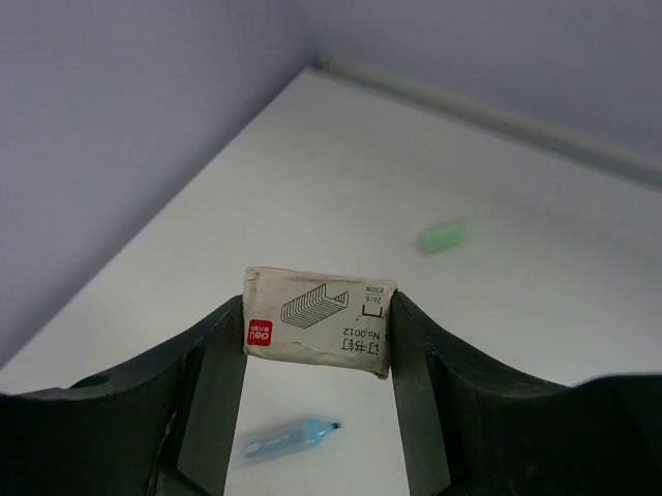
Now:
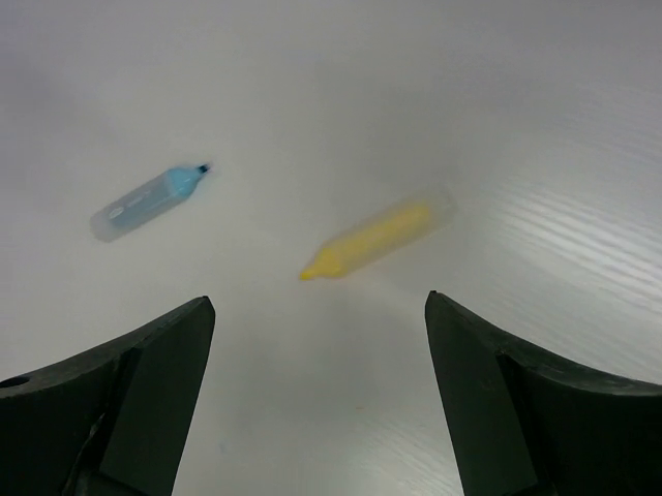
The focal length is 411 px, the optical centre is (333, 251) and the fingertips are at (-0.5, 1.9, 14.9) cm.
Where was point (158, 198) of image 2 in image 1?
[293, 443]
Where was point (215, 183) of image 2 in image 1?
[340, 438]
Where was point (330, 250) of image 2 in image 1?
out of view
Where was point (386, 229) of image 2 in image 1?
out of view
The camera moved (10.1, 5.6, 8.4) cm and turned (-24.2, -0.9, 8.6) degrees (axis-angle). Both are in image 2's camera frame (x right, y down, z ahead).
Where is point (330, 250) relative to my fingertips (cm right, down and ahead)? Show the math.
In image 1: out of view, so can't triangulate
Depth by eye: about 24.8 cm
Right of the camera = (x - centre x) * depth / focal length = (330 - 333) * 24.8 / 411 = -0.2 cm
Down from the camera = (y - centre y) * depth / focal length = (250 - 251) * 24.8 / 411 = -0.1 cm
From the fingertips = (right, down, depth) - fingertips = (-0.2, -0.1, 24.8) - (-0.5, 1.9, 14.9) = (0.3, -2.0, 9.9) cm
Between the fingers? no
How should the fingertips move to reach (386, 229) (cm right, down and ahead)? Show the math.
In image 1: out of view, so can't triangulate
Depth by eye: about 23.7 cm
Right of the camera = (x - centre x) * depth / focal length = (386 - 333) * 23.7 / 411 = 3.1 cm
Down from the camera = (y - centre y) * depth / focal length = (229 - 251) * 23.7 / 411 = -1.3 cm
From the fingertips = (right, down, depth) - fingertips = (3.1, -1.3, 23.7) - (-0.5, 1.9, 14.9) = (3.6, -3.2, 8.8) cm
Between the fingers? no
